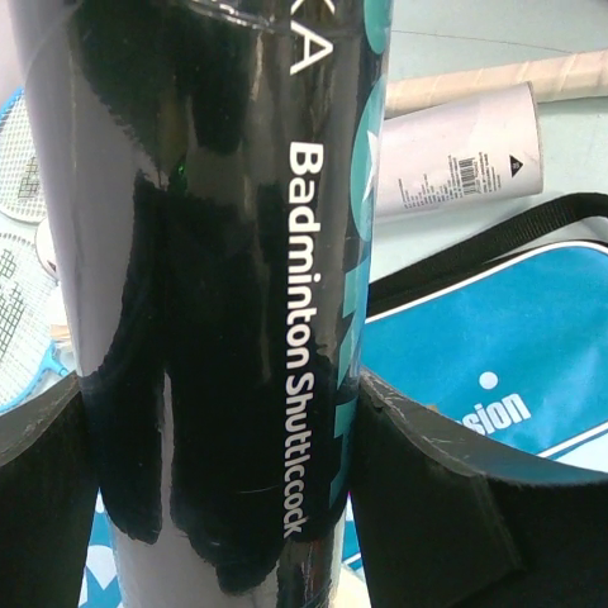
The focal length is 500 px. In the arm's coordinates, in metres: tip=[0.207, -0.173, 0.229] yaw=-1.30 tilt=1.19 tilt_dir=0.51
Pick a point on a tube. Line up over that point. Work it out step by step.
Tube: pixel (202, 127)
Going straight down, the gripper lands at: (227, 366)
Offset right in the picture ~ 0.043 m (measured in the arm's xy plane; from this camera angle, the point appears left of the landing spot)
Offset up in the picture ~ 0.022 m
Picture right, in the arm's axes = (cos(yaw), sin(yaw)) = (cos(-1.30), sin(-1.30)) = (0.267, -0.964)
Picture up, in the arm's axes = (-sin(yaw), cos(yaw)) = (0.964, 0.267)
Move = offset right * picture right + offset up * picture up = 0.043 * (0.267, -0.964) + 0.022 * (0.964, 0.267) = (0.033, -0.036) m
Target = tip + move = (0.207, -0.173) + (0.033, -0.036) = (0.240, -0.209) m
Length of the move = sqrt(0.033**2 + (-0.036)**2) = 0.049 m
Lined up to begin with (within 0.02 m)? 0.049 >= 0.02, so no
